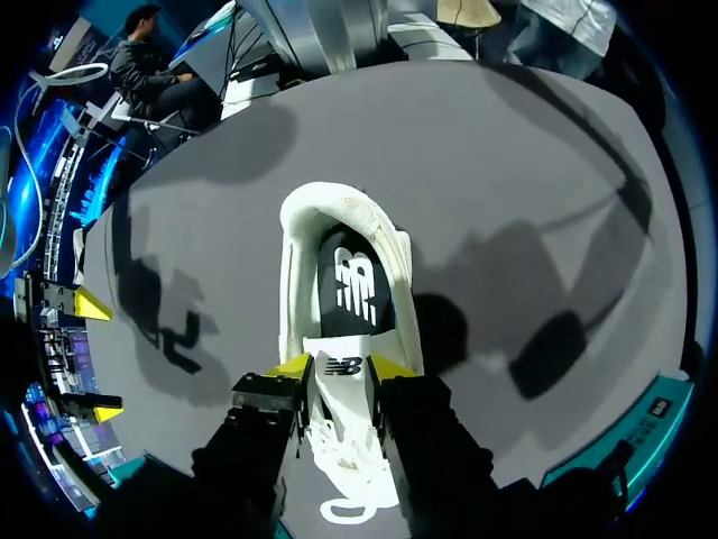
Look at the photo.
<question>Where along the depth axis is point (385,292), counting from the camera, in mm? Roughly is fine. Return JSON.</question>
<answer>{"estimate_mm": 176}</answer>
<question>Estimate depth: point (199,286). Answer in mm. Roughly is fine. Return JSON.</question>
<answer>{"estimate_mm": 253}</answer>
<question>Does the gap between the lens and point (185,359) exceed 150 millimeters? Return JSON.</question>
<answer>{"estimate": true}</answer>
